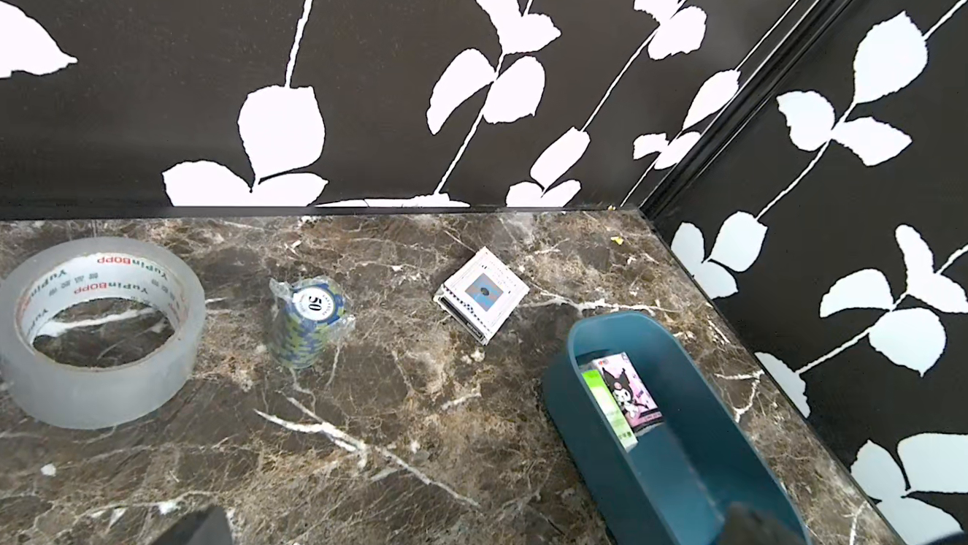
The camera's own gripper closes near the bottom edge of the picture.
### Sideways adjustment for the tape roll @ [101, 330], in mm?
left: 246 mm

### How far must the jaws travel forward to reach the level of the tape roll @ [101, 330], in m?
about 0.198 m

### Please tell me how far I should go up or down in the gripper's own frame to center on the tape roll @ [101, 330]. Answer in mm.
down: 95 mm

